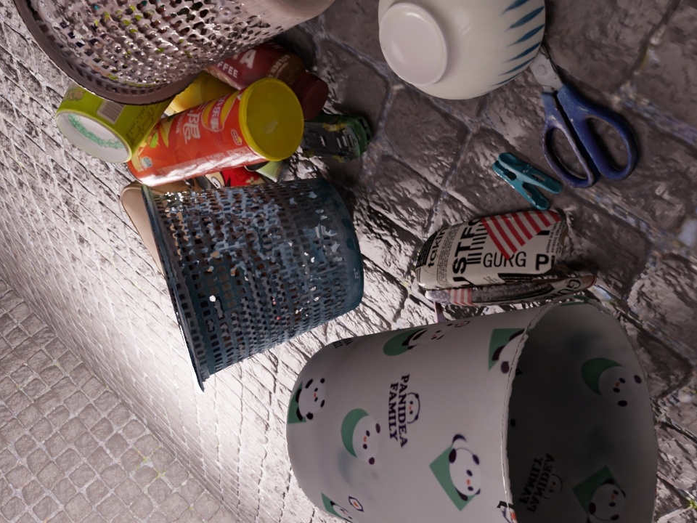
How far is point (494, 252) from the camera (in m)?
0.550
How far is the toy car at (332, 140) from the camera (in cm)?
64.9
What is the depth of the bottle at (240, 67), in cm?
65.4
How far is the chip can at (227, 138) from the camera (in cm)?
65.9
